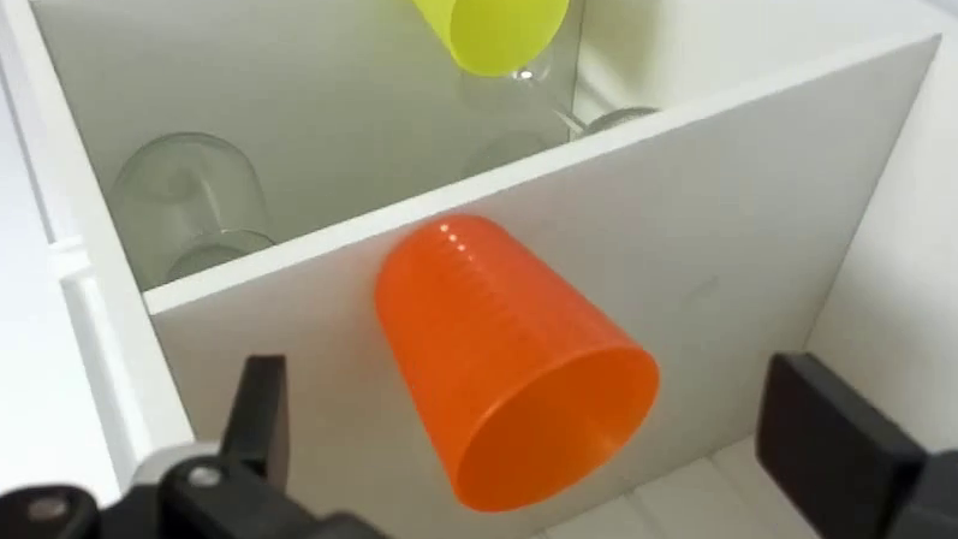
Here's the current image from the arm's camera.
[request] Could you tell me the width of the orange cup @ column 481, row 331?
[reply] The real width of the orange cup @ column 481, row 331 is roughly 2.7 in.
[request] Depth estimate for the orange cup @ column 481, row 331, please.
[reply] From the viewpoint of this photo, the orange cup @ column 481, row 331 is 11.1 in away.
